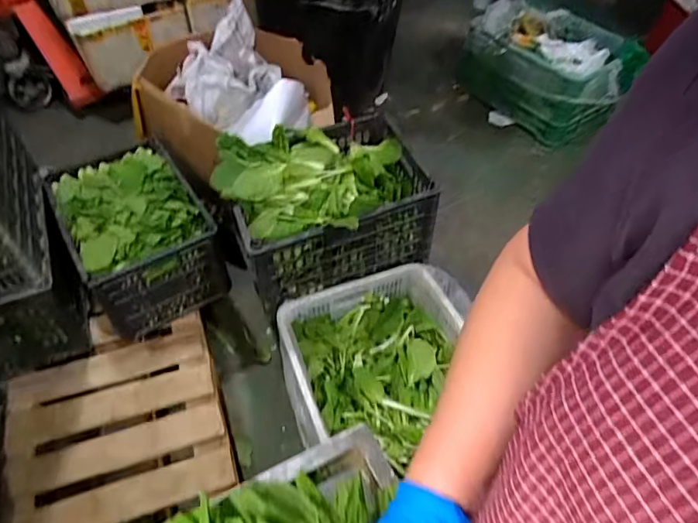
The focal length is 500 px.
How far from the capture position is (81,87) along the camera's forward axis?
2.133 metres

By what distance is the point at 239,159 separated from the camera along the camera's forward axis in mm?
1161

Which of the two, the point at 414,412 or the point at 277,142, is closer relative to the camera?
the point at 414,412

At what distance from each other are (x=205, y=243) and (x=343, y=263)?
0.365 meters

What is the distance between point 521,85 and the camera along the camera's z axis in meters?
2.041

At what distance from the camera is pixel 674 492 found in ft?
0.599

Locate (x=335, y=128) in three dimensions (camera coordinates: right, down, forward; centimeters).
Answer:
(-3.7, -34.0, 126.7)

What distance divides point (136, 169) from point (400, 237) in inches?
31.02

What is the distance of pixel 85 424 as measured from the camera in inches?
47.62

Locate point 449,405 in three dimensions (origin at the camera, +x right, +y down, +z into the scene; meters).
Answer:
(0.078, 0.112, 0.385)

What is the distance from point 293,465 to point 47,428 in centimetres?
98.3

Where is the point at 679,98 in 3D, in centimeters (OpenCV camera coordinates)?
(13.9, -6.9, 21.2)

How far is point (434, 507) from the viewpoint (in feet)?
1.043

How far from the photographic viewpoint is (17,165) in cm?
120.8

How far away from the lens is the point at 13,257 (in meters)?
1.058

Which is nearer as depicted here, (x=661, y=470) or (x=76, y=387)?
(x=661, y=470)

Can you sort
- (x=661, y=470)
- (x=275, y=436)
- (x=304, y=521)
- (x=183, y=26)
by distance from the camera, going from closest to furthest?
1. (x=661, y=470)
2. (x=304, y=521)
3. (x=275, y=436)
4. (x=183, y=26)

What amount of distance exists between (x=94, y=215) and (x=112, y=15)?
1204 millimetres

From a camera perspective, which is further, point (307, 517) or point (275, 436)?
point (275, 436)

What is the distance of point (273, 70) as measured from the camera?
1.576 meters

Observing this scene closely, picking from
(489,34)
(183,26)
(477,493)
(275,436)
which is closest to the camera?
(477,493)

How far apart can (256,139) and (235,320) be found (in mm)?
701

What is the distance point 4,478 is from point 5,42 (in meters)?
1.979
